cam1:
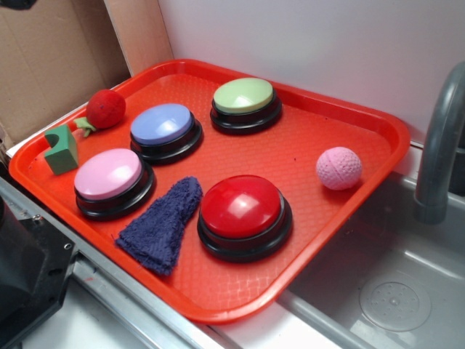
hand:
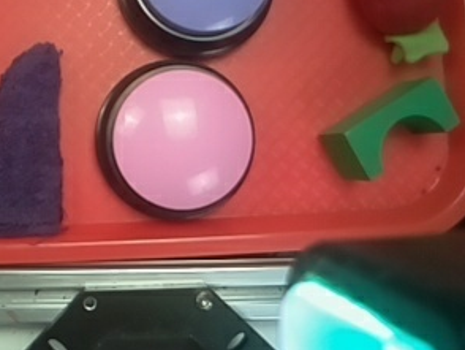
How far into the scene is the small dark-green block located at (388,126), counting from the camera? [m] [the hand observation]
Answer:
0.298 m, roughly.
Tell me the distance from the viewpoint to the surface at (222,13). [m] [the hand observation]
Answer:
I'd say 0.269 m.
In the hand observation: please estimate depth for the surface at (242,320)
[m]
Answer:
That's 0.279 m.
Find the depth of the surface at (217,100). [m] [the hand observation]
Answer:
About 0.269 m from the camera.
